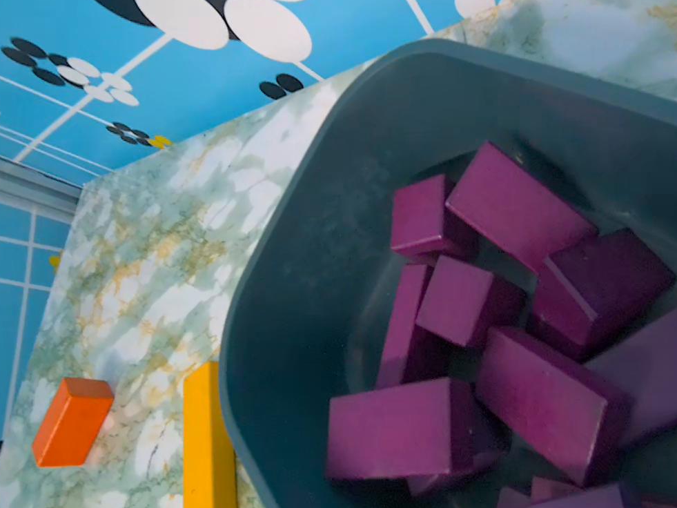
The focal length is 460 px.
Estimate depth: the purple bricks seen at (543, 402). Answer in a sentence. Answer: Its depth is about 13.7 centimeters.
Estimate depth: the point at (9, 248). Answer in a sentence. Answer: Its depth is about 67.5 centimeters.
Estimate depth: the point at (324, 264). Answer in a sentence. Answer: Its depth is about 23.3 centimeters.
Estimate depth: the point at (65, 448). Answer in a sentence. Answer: Its depth is about 42.2 centimeters.
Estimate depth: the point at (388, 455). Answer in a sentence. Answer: Its depth is about 15.7 centimeters.
